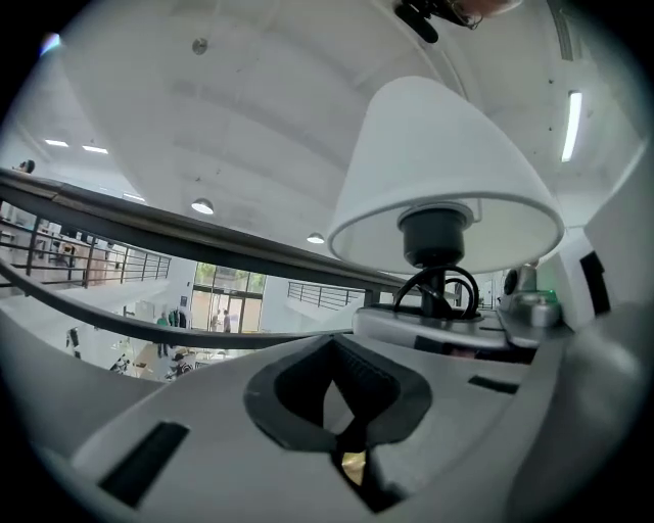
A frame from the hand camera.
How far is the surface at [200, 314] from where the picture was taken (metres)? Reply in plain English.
The surface at [200, 314] has a depth from the camera of 5.284 metres.
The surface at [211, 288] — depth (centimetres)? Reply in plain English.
The range from the camera to the surface at [211, 288] is 563.2 centimetres.
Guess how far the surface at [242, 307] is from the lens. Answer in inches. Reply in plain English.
The surface at [242, 307] has a depth from the camera of 240.2 inches.
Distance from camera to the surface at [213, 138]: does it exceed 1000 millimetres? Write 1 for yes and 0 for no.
1
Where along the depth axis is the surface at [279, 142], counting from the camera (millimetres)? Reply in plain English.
From the viewpoint of this photo, the surface at [279, 142] is 2715 millimetres away.
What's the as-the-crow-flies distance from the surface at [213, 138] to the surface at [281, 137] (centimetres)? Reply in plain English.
Measured in 3D, the distance from the surface at [213, 138] to the surface at [281, 137] is 154.9 centimetres.
